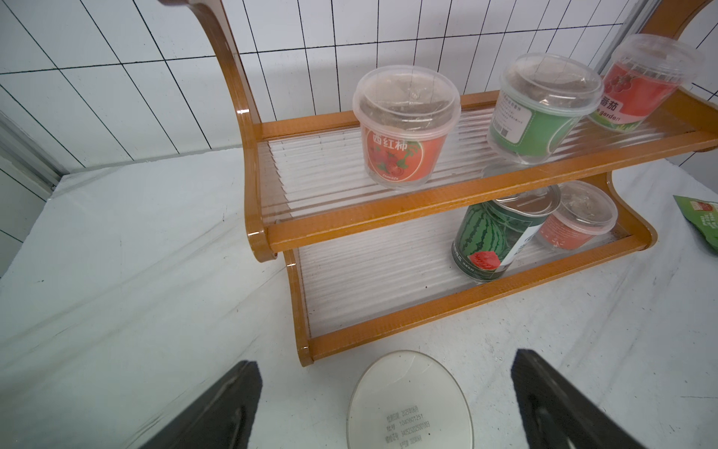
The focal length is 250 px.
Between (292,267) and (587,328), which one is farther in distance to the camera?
(587,328)

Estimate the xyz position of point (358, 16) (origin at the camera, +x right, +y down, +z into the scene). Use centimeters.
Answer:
(-2.0, -30.9, 39.9)

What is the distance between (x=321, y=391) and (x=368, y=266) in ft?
0.465

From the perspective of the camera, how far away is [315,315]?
295mm

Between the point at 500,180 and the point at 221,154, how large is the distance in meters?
0.456

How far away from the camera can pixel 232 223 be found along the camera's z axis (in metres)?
0.372

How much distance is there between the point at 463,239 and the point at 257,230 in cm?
22.7

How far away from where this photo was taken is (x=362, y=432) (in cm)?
16.1

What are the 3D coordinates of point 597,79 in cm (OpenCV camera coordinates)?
(18.0, -10.8, 20.0)

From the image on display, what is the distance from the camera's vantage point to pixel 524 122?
0.210m

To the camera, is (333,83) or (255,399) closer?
(255,399)

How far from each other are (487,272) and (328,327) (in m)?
0.195

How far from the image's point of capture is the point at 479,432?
0.241 meters

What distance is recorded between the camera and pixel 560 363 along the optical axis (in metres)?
0.279

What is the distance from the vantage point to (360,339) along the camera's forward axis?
26.9 cm

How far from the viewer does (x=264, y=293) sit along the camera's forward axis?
31.4 centimetres

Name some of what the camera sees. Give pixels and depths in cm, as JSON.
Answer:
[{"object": "jar", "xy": [408, 401], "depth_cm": 17.2}]

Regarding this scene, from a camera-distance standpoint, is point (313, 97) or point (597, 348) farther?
point (313, 97)
